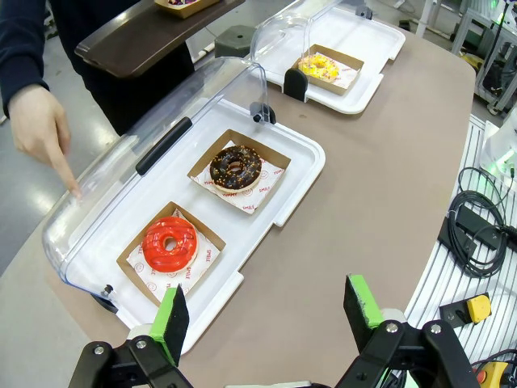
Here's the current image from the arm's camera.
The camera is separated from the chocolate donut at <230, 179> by 50 cm.
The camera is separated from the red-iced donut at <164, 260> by 44 cm.
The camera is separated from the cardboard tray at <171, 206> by 49 cm.
